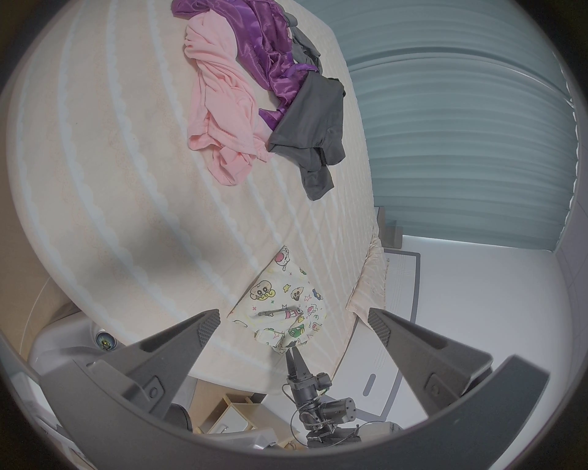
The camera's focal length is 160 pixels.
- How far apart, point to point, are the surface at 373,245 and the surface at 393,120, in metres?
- approximately 1.065m
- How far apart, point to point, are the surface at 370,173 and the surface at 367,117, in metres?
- approximately 0.516m
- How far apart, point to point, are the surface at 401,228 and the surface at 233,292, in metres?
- approximately 1.967m
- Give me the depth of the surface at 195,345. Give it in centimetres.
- approximately 6.2cm
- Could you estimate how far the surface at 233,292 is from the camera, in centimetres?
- approximately 26.7cm
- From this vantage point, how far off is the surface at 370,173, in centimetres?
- approximately 112.8cm
